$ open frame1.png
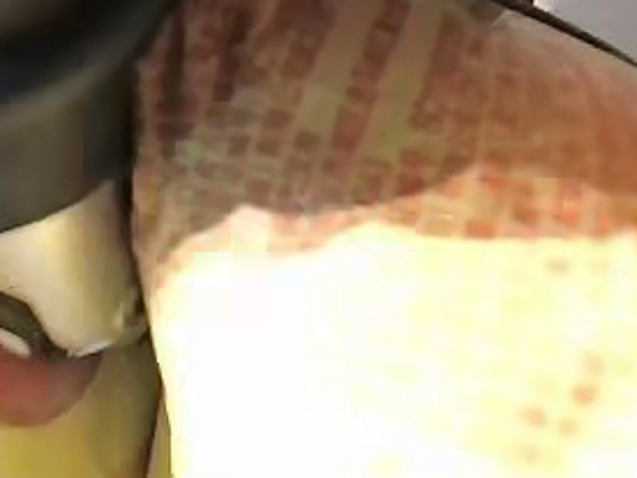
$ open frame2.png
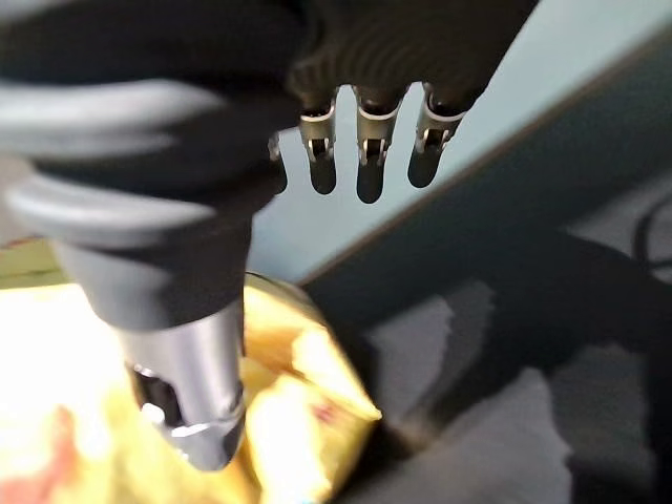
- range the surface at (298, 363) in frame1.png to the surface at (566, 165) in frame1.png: 3.4 centimetres
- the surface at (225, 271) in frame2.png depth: 7.1 centimetres
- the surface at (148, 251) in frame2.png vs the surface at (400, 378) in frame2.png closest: the surface at (148, 251) in frame2.png
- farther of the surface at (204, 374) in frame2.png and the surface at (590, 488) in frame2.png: the surface at (590, 488) in frame2.png
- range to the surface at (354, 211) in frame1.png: 7.6 centimetres
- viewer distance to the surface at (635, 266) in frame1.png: 7.1 centimetres
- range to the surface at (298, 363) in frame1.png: 7.2 centimetres
